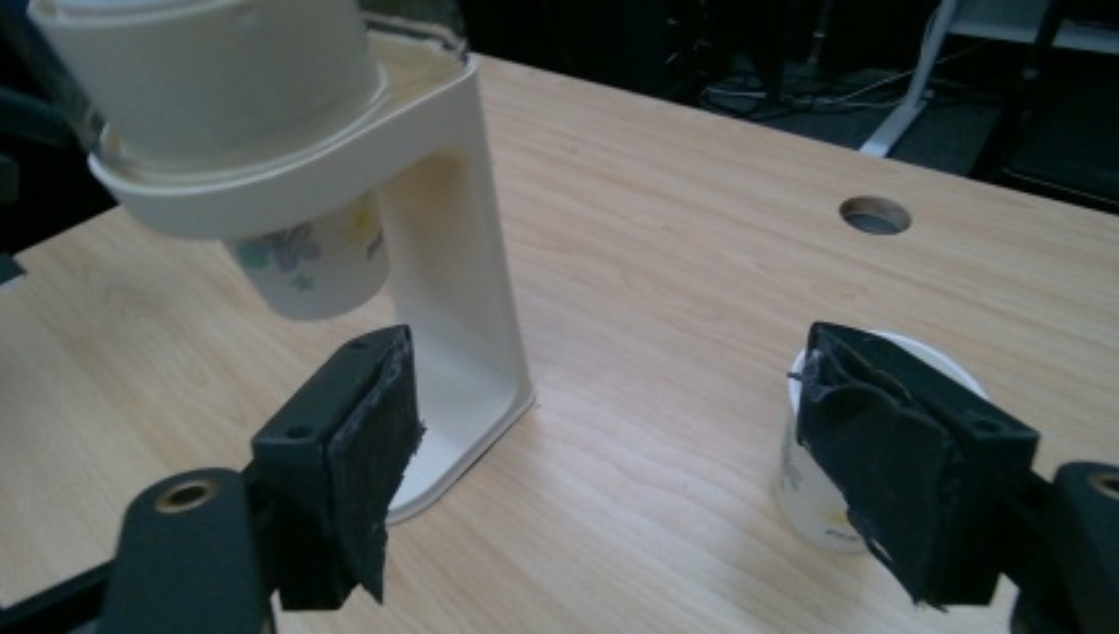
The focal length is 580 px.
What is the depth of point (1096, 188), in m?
0.790
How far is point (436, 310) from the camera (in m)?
0.309
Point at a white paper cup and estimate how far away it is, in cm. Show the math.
Position in the image: (312, 265)
Endpoints: (253, 287), (381, 244)
Span in pixels = sqrt((381 - 253)^2 + (287 - 244)^2) = 135 px
Physical span ≈ 4.9 cm
Depth = focal length * physical span / span in pixels = 580 * 4.9 / 135 = 21.1 cm
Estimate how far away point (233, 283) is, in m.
0.425
